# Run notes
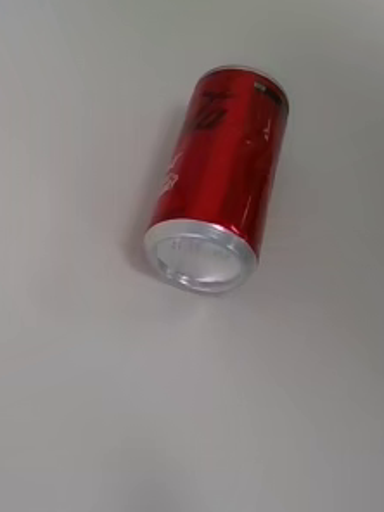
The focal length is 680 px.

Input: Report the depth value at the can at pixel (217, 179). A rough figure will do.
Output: 0.30 metres
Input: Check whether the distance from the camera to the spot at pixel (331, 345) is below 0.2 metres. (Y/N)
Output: N
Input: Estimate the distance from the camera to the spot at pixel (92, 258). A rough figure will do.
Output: 0.32 metres
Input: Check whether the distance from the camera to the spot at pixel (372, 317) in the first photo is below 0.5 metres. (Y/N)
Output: Y
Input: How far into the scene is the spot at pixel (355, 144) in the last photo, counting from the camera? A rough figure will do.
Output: 0.40 metres
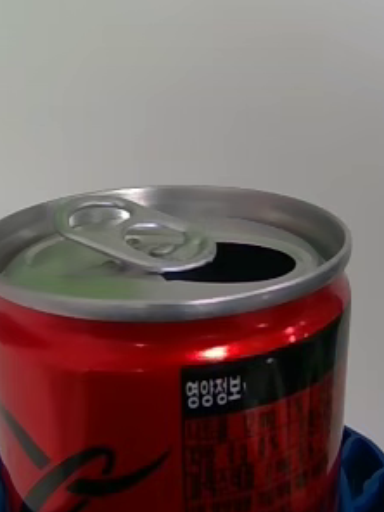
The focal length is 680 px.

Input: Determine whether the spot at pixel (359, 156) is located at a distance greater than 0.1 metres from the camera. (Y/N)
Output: Y
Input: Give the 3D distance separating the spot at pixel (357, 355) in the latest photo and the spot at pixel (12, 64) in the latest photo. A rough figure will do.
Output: 0.16 metres
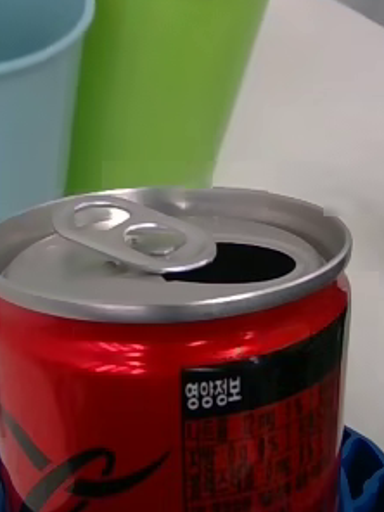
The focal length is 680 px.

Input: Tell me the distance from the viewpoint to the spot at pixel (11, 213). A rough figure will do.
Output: 0.33 metres
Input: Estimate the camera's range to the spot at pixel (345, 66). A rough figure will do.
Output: 0.79 metres
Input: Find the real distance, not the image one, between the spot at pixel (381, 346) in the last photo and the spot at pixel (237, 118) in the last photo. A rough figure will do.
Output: 0.28 metres
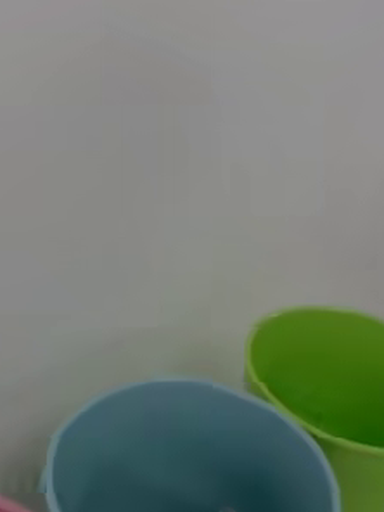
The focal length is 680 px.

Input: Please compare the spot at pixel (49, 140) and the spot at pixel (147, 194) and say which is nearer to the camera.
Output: the spot at pixel (49, 140)
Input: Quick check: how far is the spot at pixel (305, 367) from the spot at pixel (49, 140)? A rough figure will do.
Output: 0.30 metres
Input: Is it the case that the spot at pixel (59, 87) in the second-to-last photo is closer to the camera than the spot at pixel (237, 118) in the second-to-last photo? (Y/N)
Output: Y
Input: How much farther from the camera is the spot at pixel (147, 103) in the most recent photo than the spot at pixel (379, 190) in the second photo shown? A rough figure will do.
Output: 0.23 metres
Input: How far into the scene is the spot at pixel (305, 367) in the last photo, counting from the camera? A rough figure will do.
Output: 0.59 metres
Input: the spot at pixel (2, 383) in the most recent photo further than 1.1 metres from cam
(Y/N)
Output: N
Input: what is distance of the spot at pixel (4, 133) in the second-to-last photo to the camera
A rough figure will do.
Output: 0.29 metres
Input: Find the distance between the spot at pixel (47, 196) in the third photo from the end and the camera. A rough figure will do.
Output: 0.24 metres
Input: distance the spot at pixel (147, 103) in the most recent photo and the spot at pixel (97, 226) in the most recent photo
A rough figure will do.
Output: 0.10 metres
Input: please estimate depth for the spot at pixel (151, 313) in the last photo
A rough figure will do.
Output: 0.59 metres
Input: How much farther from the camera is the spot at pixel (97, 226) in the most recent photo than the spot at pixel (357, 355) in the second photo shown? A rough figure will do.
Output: 0.27 metres
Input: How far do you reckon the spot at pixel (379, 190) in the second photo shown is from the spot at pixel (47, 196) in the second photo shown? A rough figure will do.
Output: 0.12 metres
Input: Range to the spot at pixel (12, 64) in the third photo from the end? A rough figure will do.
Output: 0.25 metres
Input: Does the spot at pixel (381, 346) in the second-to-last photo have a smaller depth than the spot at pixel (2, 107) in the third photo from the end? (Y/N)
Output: N
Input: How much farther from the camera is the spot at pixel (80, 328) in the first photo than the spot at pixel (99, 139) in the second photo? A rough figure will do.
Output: 0.06 metres
